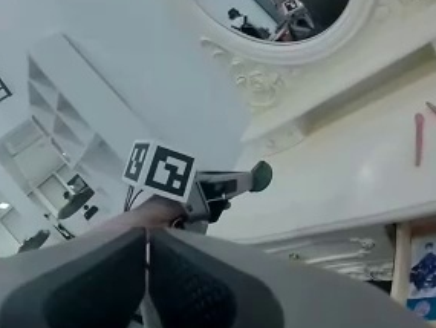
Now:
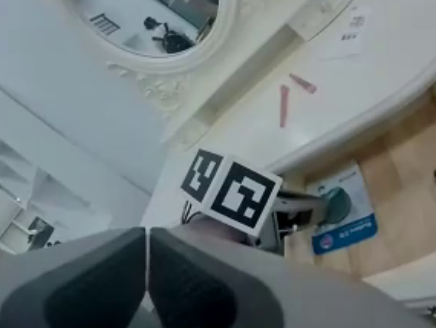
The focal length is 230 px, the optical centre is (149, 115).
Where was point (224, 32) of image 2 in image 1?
[351, 30]
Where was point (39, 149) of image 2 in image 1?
[101, 114]
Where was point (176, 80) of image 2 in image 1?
[278, 73]
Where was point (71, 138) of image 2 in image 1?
[135, 110]
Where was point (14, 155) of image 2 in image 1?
[74, 115]
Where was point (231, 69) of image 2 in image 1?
[353, 78]
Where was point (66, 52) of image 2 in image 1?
[153, 19]
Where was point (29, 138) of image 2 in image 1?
[94, 101]
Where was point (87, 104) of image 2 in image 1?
[163, 79]
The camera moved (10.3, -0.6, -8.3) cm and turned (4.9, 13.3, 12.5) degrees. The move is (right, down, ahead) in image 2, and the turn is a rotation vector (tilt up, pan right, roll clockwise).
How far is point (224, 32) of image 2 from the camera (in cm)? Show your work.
Same point in image 1: (351, 30)
Lens distortion: too large to triangulate
Depth by eye ≈ 63.9 cm
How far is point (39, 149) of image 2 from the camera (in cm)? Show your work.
Same point in image 1: (101, 114)
Lens distortion: too large to triangulate
Depth by eye ≈ 124.6 cm
